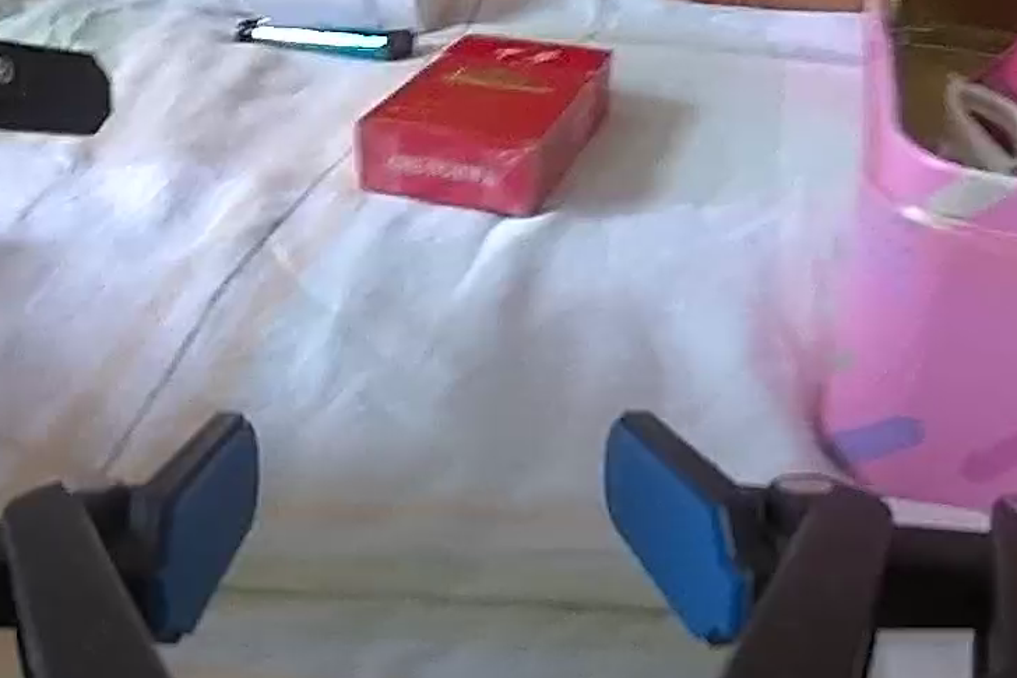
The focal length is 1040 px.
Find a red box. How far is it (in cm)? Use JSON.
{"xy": [492, 125], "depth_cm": 30.3}
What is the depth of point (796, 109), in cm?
36.7
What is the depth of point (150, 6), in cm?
48.6
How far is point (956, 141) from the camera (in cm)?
27.3
